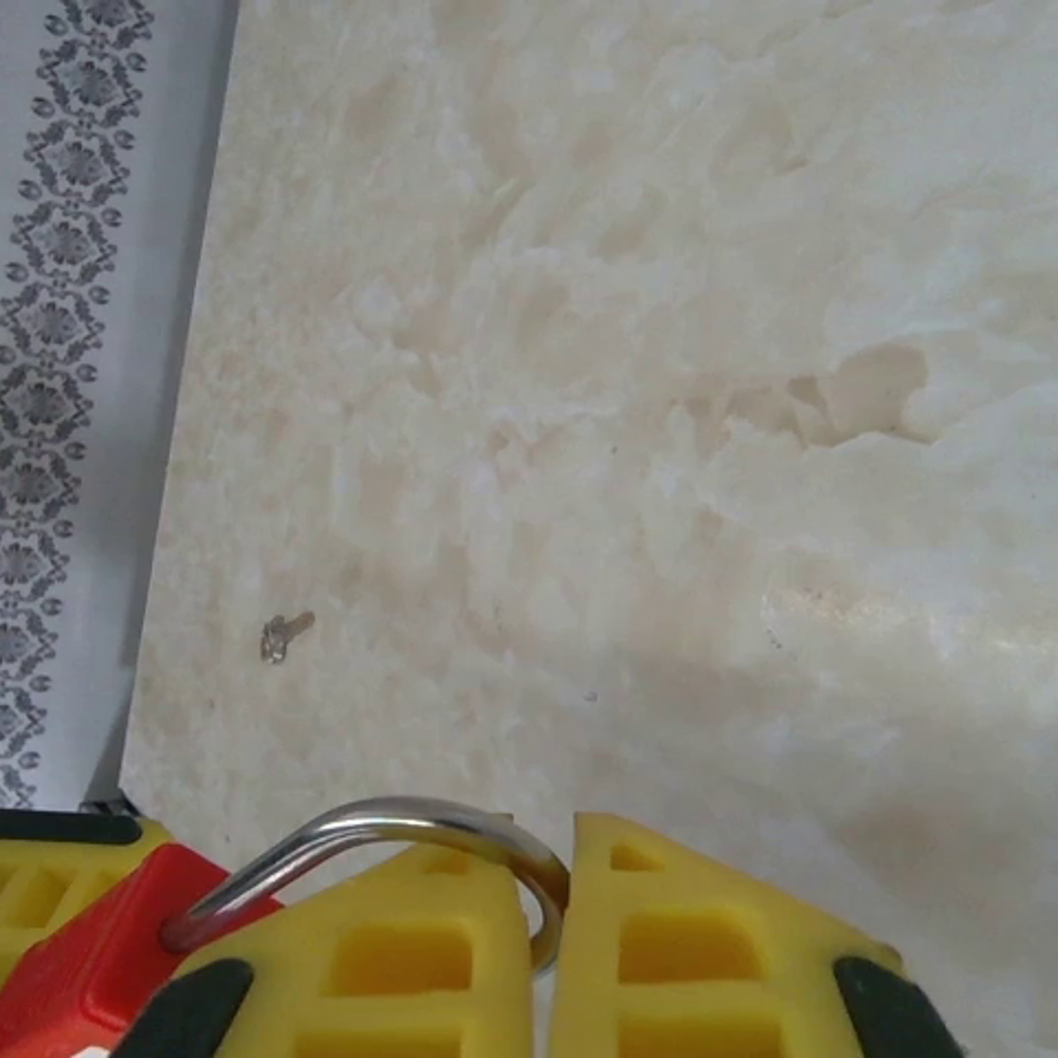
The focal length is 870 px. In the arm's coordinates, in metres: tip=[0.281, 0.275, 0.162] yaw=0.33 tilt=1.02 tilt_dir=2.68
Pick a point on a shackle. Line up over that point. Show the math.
Shackle: at (371, 829)
Spot straight below the gripper: (1035, 784)
Error right in the picture ≈ 0.001 m
Error up in the picture ≈ 0.006 m (as if seen from straight overhead; perspective puts the point's pixel below the landing spot)
Picture right, in the arm's axes = (cos(yaw), sin(yaw)) = (cos(0.33), sin(0.33)) = (0.946, 0.324)
Picture up, in the arm's axes = (-sin(yaw), cos(yaw)) = (-0.324, 0.946)
Move = error right × picture right + error up × picture up = 0.001 × (0.946, 0.324) + 0.006 × (-0.324, 0.946) = (-0.001, 0.006) m
Target = tip + move = (0.281, 0.275) + (-0.001, 0.006) = (0.280, 0.281) m
Length of the move = √((-0.001)² + 0.006²) = 0.006 m
Lined up before the move (within 0.02 m)? 0.006 < 0.02, so yes
